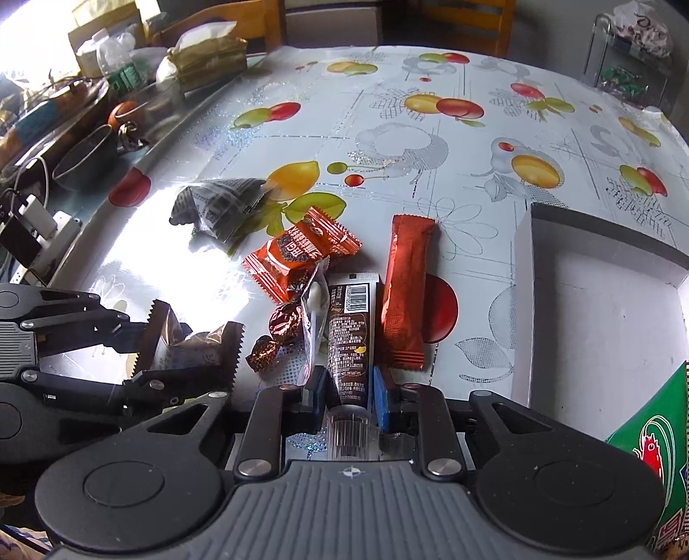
The camera depth at the spot at [470, 278] is 22.1 cm.
The distance from the camera to the spot at [302, 65] is 47.3 cm.
Relative to the spot at [265, 249], the spot at [338, 210] is further back by 3.6 cm.
The z-distance from the camera to the spot at [576, 189] is 25.8 cm.
The straight-line distance between the spot at [470, 278] and the spot at [265, 249] is 15.1 cm.
In the depth comparison of the spot at [209, 281] and the spot at [289, 320], the closer one is the spot at [289, 320].
